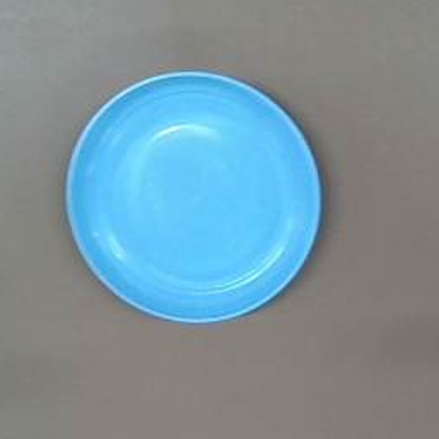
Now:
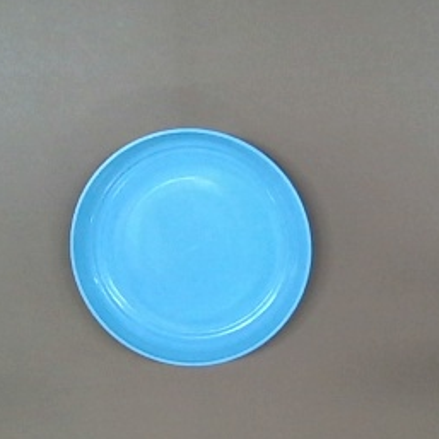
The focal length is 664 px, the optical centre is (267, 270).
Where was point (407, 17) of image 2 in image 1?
out of view
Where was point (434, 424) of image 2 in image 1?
out of view
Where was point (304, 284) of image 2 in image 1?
[313, 237]
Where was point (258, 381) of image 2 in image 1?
[268, 338]
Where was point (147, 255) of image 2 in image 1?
[148, 208]
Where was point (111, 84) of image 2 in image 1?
[105, 27]
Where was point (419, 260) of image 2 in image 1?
[434, 207]
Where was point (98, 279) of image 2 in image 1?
[98, 234]
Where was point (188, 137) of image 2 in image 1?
[187, 81]
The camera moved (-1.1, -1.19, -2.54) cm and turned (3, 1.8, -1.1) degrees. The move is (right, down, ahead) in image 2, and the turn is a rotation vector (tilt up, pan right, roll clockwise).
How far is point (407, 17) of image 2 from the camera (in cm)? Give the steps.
Match in image 1: out of view, so can't triangulate
Estimated depth ≈ 53.0 cm
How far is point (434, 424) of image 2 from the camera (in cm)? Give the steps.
Match in image 1: out of view, so can't triangulate
Estimated depth ≈ 59.9 cm
